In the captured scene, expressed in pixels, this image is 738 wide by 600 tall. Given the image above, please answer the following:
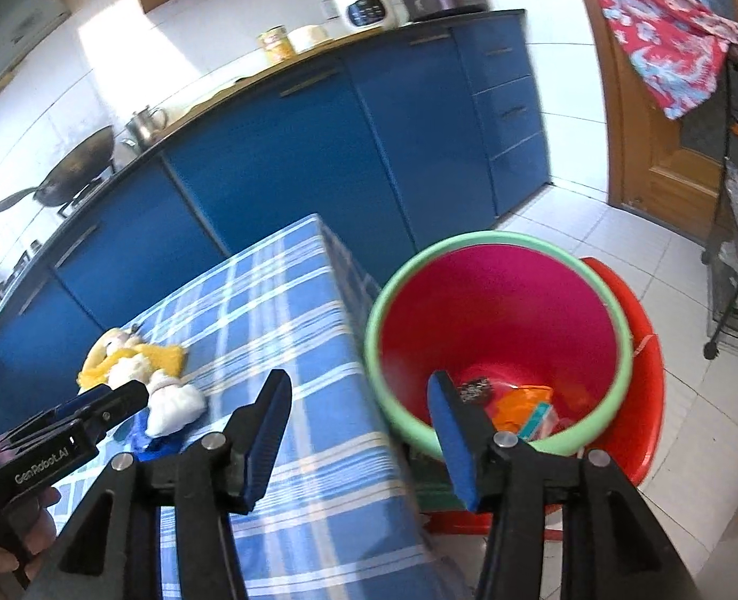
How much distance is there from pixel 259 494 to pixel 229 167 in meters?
0.714

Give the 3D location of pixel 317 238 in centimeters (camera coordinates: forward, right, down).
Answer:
(44.6, -7.1, -8.5)

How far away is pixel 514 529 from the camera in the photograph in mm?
49

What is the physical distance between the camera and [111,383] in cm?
26.6

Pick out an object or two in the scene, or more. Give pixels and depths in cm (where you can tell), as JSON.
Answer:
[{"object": "red bin", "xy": [498, 314], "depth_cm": 40.1}, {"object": "orange wrapper", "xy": [522, 404], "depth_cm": 41.4}, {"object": "counter", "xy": [284, 140], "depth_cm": 66.6}, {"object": "red basin", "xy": [642, 367]}]

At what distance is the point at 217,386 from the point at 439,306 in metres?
0.266

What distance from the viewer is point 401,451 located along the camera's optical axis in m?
0.236

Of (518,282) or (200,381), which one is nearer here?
(200,381)

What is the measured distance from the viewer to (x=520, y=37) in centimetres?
81.0

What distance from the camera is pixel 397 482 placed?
18.5 centimetres

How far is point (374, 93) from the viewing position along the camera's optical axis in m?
0.710

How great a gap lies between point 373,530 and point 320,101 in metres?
0.790

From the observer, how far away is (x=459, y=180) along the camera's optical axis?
978 millimetres

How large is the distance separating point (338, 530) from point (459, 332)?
310 millimetres

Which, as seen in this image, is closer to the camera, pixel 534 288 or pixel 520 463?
pixel 520 463

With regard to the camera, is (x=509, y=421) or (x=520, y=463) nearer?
(x=520, y=463)

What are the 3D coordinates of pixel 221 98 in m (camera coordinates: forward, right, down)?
(0.538, -0.306, -0.419)

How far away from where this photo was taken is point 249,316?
36.9cm
